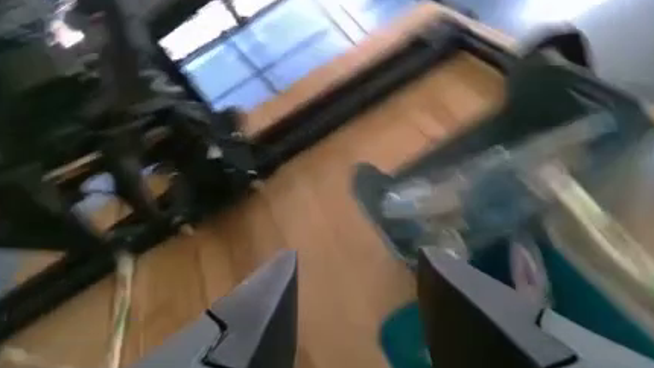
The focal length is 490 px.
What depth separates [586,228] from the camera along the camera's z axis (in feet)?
0.98

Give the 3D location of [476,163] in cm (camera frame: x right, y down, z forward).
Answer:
(12.6, -1.7, 41.8)

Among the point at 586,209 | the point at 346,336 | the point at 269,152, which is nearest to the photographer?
the point at 586,209

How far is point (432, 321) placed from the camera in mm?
95

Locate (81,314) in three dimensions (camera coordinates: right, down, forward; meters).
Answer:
(-0.304, 0.161, 0.600)

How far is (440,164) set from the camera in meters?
0.44

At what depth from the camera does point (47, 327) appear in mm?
611

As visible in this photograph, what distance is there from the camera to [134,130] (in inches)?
14.74

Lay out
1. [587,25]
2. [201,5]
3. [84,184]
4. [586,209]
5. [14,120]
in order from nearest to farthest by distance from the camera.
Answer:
[586,209], [14,120], [84,184], [201,5], [587,25]

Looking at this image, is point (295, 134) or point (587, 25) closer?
point (295, 134)

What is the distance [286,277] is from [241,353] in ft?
0.09

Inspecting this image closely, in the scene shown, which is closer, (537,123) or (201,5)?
(537,123)

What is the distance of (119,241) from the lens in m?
0.62

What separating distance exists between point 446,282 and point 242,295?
3.6cm

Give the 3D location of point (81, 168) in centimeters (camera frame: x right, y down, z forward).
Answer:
(-18.2, -1.2, 35.9)

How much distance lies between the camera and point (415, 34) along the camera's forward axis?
2.182ft

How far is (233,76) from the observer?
312.6cm

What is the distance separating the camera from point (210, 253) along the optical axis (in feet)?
1.87

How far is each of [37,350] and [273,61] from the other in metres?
2.61

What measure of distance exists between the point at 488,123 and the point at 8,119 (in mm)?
378

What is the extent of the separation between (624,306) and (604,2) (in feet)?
6.96

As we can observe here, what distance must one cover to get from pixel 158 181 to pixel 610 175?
23.30 inches
